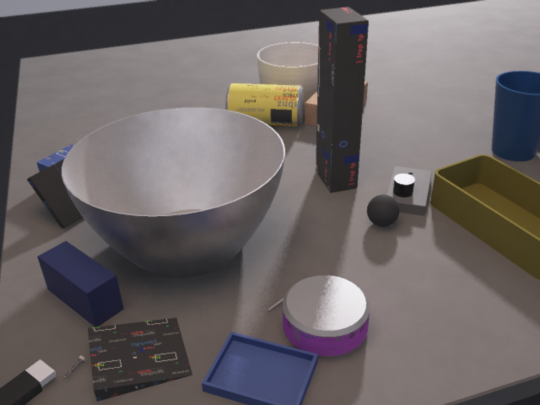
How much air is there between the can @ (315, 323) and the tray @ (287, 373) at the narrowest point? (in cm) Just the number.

0.3

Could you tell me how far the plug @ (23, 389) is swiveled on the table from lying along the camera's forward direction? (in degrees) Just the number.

38

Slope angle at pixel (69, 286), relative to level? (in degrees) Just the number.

89

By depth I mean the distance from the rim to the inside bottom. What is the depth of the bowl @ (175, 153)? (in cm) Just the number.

12.1

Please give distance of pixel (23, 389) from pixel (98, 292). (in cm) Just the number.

10.9

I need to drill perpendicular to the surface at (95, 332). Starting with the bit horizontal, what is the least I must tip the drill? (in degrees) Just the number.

80

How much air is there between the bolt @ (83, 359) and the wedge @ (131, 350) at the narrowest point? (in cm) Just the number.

0.6

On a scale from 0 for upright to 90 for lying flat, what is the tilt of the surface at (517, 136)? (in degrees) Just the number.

7

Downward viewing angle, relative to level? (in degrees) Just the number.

34

